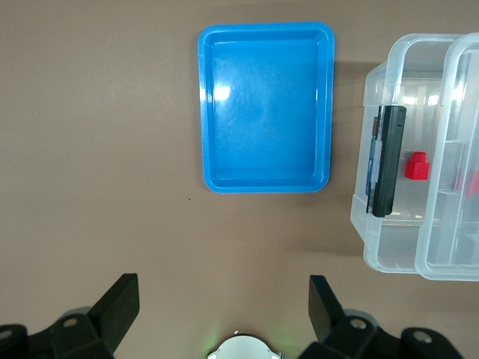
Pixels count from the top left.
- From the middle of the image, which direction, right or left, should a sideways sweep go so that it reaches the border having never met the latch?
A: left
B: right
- A
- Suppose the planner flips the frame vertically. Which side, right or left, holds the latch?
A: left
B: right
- B
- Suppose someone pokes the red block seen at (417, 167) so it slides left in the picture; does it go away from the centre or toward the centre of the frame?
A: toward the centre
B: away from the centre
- A
